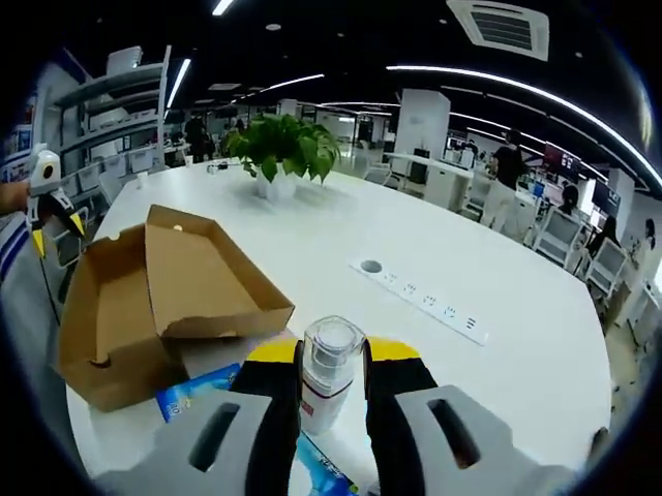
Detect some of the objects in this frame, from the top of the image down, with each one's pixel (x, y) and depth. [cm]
- green potted plant: [275, 150]; 56.4 cm
- white office chair: [380, 174]; 282.1 cm
- white office chair: [476, 195]; 232.2 cm
- white power strip: [460, 320]; 29.2 cm

